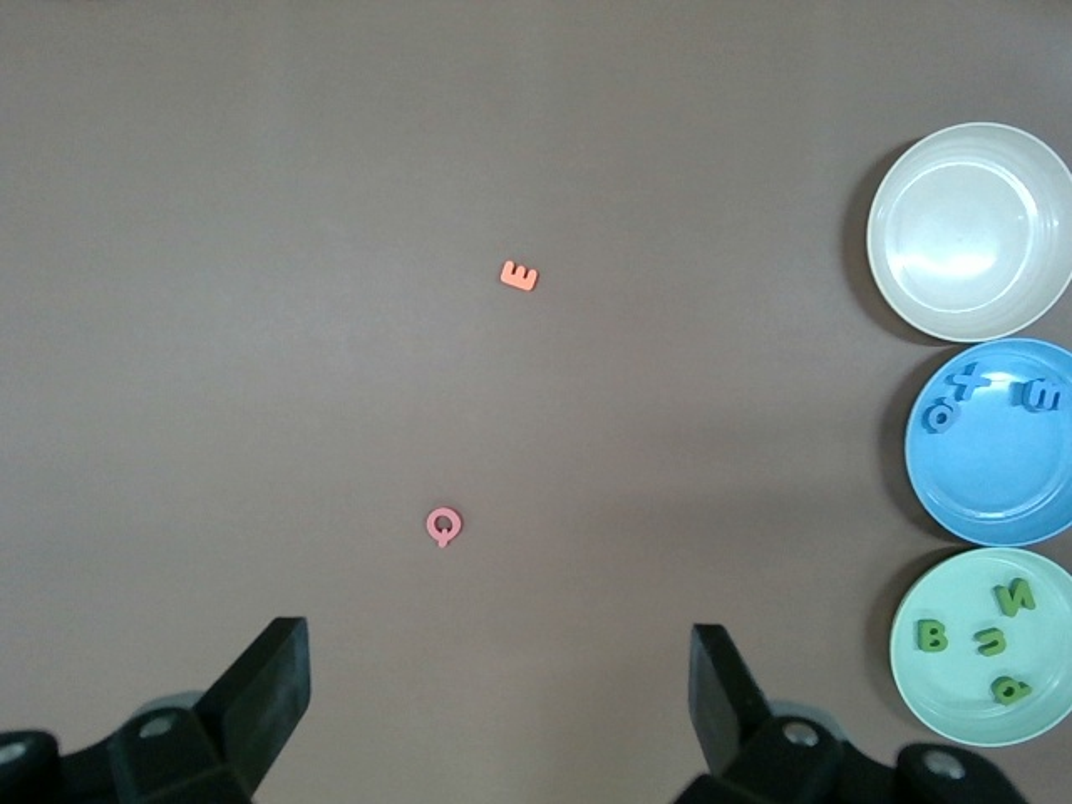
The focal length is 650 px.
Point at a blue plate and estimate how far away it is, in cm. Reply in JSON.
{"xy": [989, 439], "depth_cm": 62.3}
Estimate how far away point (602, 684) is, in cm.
64.9
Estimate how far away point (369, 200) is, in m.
0.614
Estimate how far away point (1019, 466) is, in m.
0.624
